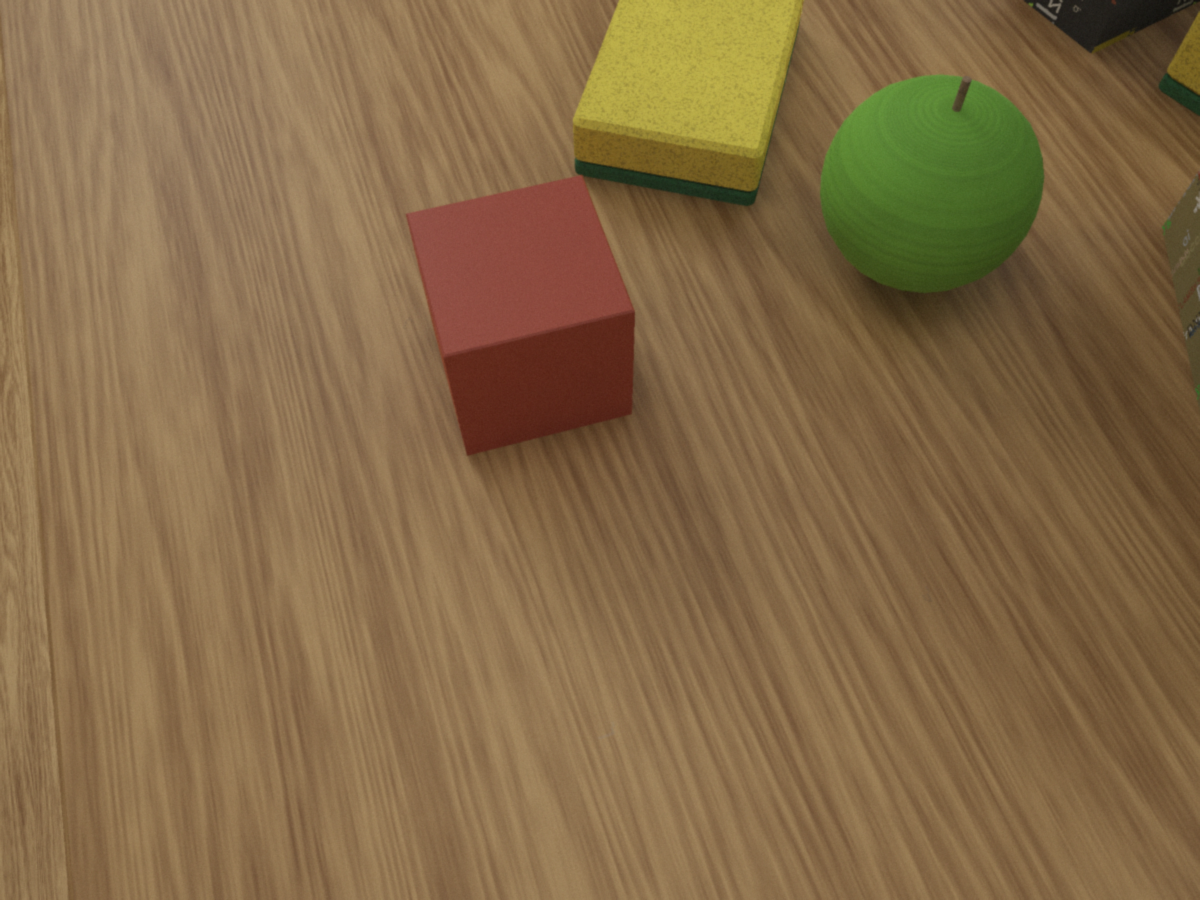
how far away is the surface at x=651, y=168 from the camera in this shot 34.7 centimetres.
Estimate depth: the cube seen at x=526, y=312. 26.8 centimetres.
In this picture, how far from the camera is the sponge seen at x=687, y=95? 34.4 centimetres.
